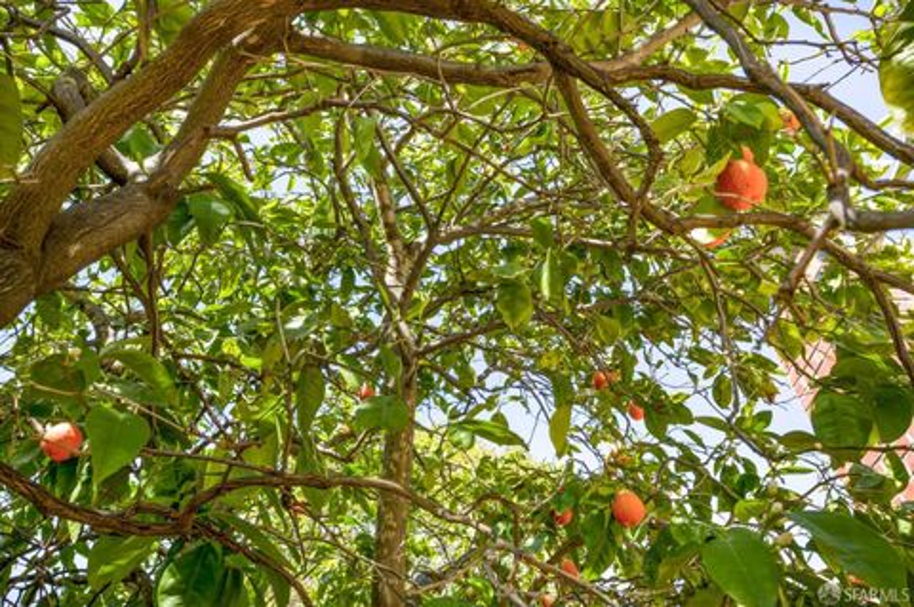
In this picture, how far from the camera is the red-orange fruit @ (741, 183)?
Answer:
127.1 cm
Work out whether pixel (189, 149) or the green leaf @ (855, 547) is the more distant one.
Answer:
pixel (189, 149)
camera to pixel (838, 400) distance pls
Answer:
117.7 cm
If I drew a straight line from the red-orange fruit @ (741, 183) to the green leaf @ (855, 547), how long would it be?
Answer:
50.8 cm
is pixel (170, 187) closer than 50 cm to the camera
Answer yes or no.
Answer:
no
how far is it pixel (838, 400) to pixel (189, 149)
Answer:
79.4 cm
